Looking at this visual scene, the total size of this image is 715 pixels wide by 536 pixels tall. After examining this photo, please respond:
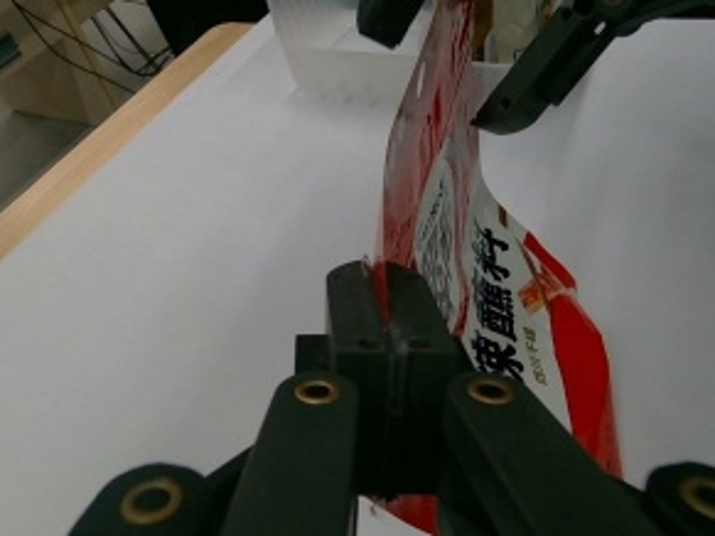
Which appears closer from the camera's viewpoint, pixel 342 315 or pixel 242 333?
pixel 342 315

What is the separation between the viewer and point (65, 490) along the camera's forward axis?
0.885 feet

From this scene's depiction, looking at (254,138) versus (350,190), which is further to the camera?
(254,138)

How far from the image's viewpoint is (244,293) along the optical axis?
0.34 meters

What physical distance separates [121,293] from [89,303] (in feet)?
0.08

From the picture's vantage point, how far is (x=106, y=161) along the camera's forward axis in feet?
1.63

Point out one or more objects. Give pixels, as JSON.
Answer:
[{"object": "packet", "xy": [482, 264]}]

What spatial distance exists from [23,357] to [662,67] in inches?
20.09

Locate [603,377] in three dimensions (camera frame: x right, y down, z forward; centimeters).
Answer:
(11.6, 5.2, 26.1)

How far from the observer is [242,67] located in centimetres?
53.8

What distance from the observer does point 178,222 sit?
397mm

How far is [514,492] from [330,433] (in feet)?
0.07

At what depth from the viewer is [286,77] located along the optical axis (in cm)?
51.2

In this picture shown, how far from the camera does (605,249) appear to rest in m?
0.32

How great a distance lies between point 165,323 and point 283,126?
208 mm

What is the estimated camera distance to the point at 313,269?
34.7cm

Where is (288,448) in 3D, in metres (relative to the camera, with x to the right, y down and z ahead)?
(-0.008, 0.021, 0.062)

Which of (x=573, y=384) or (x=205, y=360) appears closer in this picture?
(x=573, y=384)
